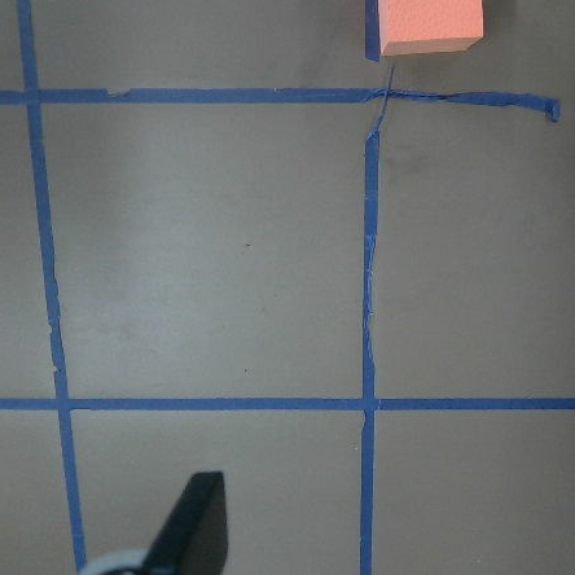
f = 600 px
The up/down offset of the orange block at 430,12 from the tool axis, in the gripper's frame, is 7 in up.
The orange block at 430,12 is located 12 in from the end effector's fingertips.
